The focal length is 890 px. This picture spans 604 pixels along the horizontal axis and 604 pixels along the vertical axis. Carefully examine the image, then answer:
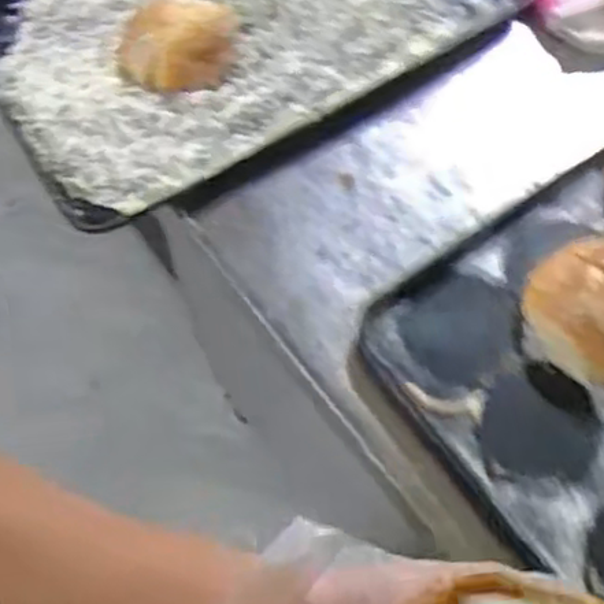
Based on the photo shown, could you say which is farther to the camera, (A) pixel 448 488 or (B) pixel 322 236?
(B) pixel 322 236

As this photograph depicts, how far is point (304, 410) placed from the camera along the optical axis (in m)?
1.538

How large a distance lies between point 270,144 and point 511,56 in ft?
0.930

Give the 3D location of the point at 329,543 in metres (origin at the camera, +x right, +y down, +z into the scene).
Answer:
(0.012, 0.111, 0.440)

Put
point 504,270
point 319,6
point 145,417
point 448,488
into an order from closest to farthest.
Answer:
point 448,488, point 504,270, point 319,6, point 145,417

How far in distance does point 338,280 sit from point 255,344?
27.88 inches

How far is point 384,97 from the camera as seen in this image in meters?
0.934

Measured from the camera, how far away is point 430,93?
0.936 meters

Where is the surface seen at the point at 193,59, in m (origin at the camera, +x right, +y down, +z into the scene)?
(-0.115, -0.257, 0.914)

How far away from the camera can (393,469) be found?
2.627ft

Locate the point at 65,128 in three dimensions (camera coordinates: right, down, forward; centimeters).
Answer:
(-24.7, -18.1, 90.2)

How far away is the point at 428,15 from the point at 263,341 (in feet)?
2.362

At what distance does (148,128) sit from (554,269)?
0.419 meters

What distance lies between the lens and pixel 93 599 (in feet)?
1.419

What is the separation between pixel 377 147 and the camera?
0.916 m

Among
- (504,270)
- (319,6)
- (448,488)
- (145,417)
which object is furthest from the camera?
(145,417)

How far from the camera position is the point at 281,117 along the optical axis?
3.008ft

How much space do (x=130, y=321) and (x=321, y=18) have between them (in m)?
0.802

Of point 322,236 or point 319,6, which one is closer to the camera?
point 322,236

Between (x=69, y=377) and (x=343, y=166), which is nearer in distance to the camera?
(x=343, y=166)

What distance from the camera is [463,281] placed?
0.857 meters

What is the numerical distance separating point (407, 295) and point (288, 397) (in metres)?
0.728

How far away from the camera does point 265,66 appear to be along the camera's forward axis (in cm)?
95.2
